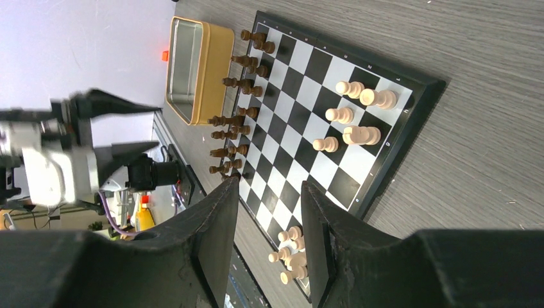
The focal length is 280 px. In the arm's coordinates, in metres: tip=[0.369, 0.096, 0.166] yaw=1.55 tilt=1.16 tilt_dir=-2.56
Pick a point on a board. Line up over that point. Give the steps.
Board: at (308, 109)
Going straight down, the gripper lands at: (409, 172)
Offset right in the image: about -0.110 m
Offset up in the image: about 0.066 m
Image right, in the arm's axes = (cos(yaw), sin(yaw)) = (cos(1.55), sin(1.55)) = (0.021, 1.000)
Image up, in the arm's axes = (-sin(yaw), cos(yaw)) = (-1.000, 0.021)
Move = offset right * image right + offset up * image up = -0.110 * (0.021, 1.000) + 0.066 * (-1.000, 0.021) = (-0.068, -0.109) m
New position = tip + move = (0.369, 0.096) + (-0.068, -0.109) = (0.301, -0.013) m
Length of the move = sqrt((-0.068)^2 + (-0.109)^2) = 0.128 m
Lined up before the move (within 0.02 m)? 0.128 >= 0.02, so no
